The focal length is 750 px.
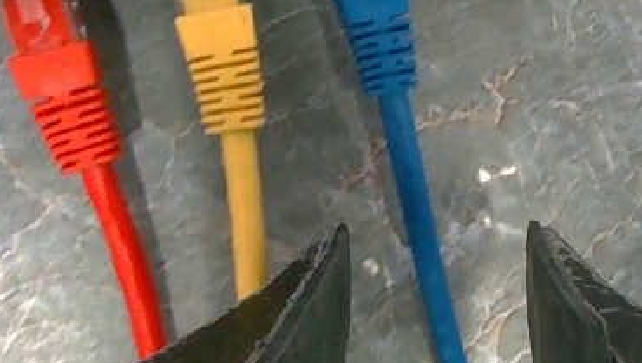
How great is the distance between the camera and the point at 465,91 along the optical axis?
0.529 feet

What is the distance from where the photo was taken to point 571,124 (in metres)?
0.165

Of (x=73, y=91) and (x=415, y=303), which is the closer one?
(x=73, y=91)

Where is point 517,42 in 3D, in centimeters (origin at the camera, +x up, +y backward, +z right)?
(3.1, -16.2, 4.4)

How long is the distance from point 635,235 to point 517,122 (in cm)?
4.0

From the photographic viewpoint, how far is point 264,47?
0.511 ft

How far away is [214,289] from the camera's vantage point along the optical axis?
158 millimetres

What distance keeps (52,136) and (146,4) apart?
3.2cm

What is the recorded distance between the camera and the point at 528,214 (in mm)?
165

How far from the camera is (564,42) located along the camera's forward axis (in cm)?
16.3

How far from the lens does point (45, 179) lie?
15.3 cm

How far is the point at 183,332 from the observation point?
0.520ft

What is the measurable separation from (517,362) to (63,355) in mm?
94

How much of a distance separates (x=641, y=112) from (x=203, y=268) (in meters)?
0.103

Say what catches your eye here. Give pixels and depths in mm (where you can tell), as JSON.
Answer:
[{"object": "blue plug", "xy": [370, 14], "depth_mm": 140}, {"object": "yellow plug", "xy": [219, 58], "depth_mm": 138}, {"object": "red plug", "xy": [58, 80], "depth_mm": 136}, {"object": "blue cable", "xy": [448, 343]}]

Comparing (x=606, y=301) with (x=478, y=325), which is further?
(x=478, y=325)

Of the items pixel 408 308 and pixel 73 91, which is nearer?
pixel 73 91

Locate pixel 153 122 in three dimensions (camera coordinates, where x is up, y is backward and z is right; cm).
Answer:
(1.2, -15.4, -3.2)
